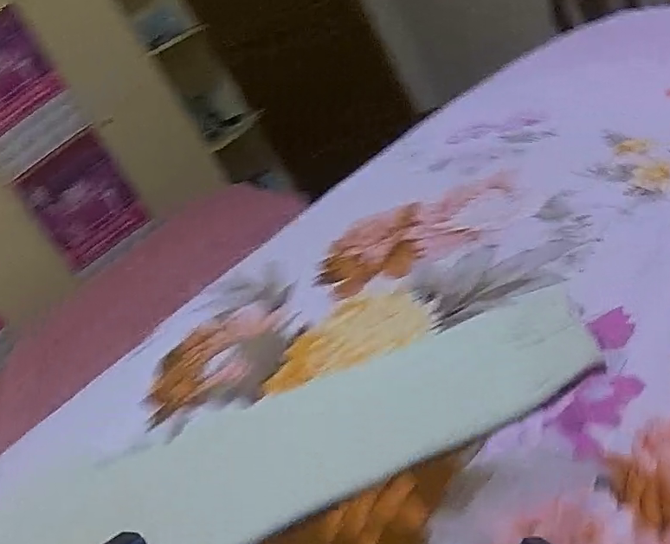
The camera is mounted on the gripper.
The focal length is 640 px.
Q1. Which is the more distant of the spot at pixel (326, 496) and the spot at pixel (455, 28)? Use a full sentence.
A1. Between the spot at pixel (326, 496) and the spot at pixel (455, 28), the greater distance from the camera belongs to the spot at pixel (455, 28).

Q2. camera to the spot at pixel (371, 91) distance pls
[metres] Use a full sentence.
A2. The distance between the camera and the spot at pixel (371, 91) comes out to 3.45 m.

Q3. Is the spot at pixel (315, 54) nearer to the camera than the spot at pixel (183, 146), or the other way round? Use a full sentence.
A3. Checking the spot at pixel (183, 146) against the spot at pixel (315, 54), the one with less depth is the spot at pixel (183, 146).

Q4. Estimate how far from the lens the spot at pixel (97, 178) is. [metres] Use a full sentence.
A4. The camera sees the spot at pixel (97, 178) at a depth of 2.51 m.

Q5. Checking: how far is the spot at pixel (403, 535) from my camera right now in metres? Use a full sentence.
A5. The spot at pixel (403, 535) is at a depth of 0.25 m.

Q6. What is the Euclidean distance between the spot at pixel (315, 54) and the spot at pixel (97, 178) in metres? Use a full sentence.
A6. The spot at pixel (315, 54) and the spot at pixel (97, 178) are 1.37 m apart.

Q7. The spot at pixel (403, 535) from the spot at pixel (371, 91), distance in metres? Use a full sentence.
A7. The distance from the spot at pixel (403, 535) to the spot at pixel (371, 91) is 3.40 m.

